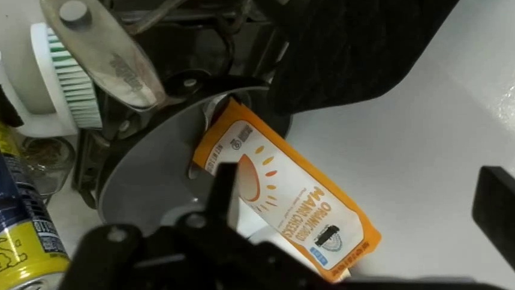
Query: What would the orange packet measure tip to tip in m? No need to be exact. Digits only.
Result: 0.19
Query: From the camera, how far is the orange packet in m? No need to be exact. Digits only.
Result: 0.40
